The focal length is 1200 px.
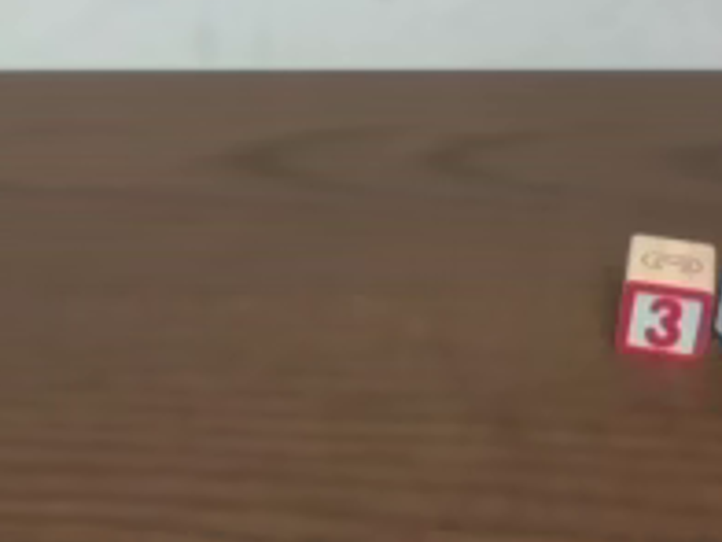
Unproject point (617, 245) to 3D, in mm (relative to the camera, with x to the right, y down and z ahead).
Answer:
(101, -10, 471)

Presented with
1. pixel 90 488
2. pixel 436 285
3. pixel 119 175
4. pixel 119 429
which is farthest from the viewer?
pixel 119 175

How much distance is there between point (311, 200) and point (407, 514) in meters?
0.185

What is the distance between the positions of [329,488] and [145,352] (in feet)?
0.305

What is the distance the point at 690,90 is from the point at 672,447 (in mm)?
275

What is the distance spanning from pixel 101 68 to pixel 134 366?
0.237 metres

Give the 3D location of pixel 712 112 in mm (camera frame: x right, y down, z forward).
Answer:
(170, -77, 574)

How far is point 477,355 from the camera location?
0.409 metres

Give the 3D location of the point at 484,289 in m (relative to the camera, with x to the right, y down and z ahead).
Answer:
(0.046, 0.007, 0.445)

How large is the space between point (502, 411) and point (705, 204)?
16.9 centimetres

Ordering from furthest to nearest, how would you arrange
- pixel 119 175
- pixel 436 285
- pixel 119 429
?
pixel 119 175
pixel 436 285
pixel 119 429

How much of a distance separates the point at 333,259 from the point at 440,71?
18.3 cm

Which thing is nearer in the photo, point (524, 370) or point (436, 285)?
point (524, 370)

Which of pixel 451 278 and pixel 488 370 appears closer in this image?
pixel 488 370

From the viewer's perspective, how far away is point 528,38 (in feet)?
1.938

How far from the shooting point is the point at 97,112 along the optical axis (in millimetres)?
569

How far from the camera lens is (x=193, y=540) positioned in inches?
13.24

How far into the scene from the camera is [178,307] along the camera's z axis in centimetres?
43.4

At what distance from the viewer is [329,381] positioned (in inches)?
15.62

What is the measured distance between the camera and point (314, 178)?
0.517m

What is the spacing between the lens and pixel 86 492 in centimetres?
35.2

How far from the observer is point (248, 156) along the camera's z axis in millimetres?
534

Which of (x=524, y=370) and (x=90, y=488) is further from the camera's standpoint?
(x=524, y=370)
